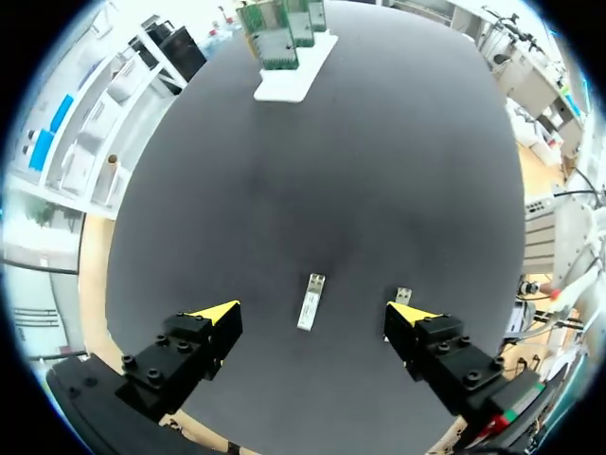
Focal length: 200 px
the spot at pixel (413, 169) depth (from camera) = 7.8 inches
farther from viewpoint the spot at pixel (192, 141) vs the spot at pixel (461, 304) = the spot at pixel (192, 141)
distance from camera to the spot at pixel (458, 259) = 6.9 inches
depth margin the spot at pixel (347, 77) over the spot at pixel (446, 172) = 1.6 inches
